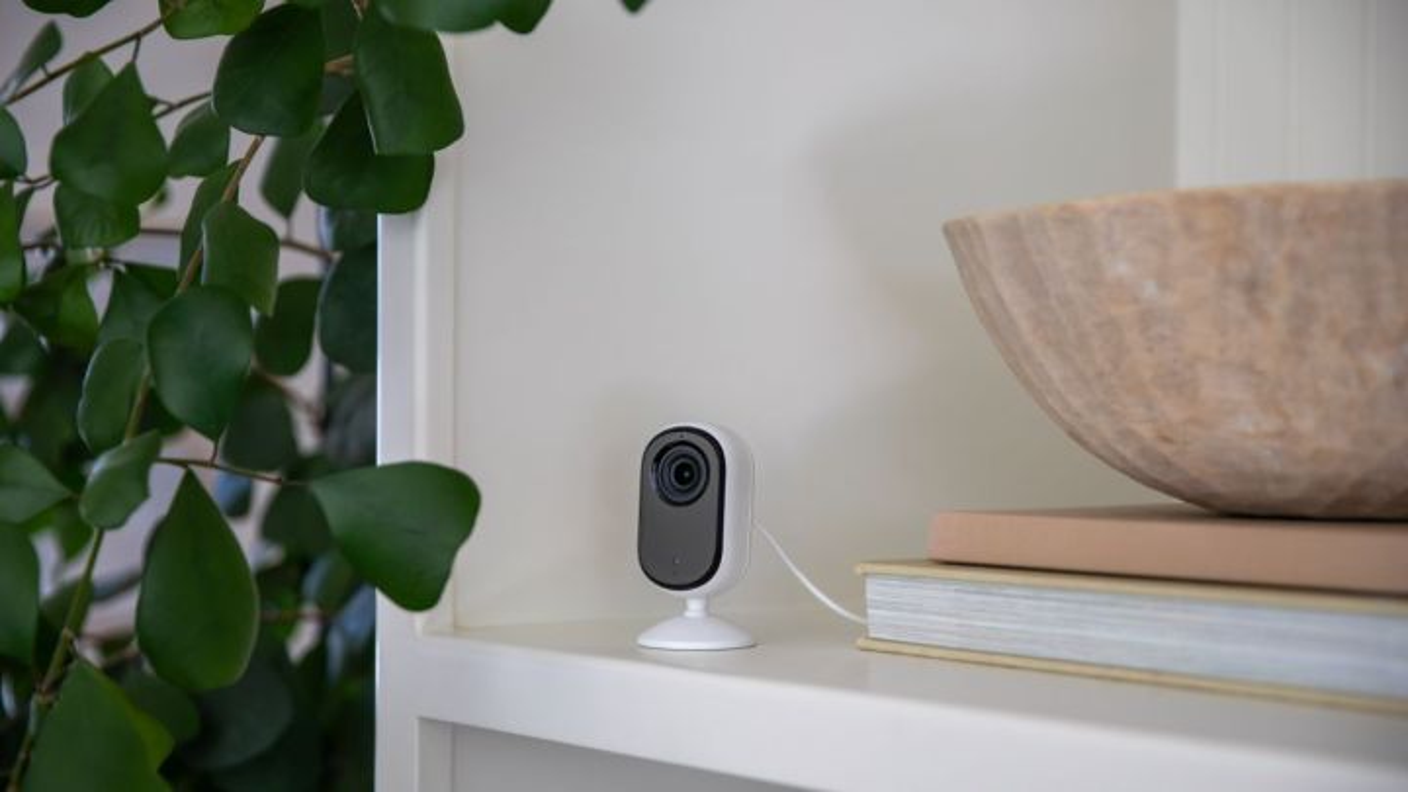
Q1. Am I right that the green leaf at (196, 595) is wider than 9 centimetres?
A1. Nope.

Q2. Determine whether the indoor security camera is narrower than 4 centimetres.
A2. Nope.

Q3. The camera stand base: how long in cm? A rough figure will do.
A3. 6 centimetres.

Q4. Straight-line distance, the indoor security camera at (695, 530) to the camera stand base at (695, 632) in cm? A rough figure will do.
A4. 5 centimetres.

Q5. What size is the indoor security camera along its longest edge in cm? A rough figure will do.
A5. 11 centimetres.

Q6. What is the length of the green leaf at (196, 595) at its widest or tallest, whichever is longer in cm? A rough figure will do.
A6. 9 centimetres.

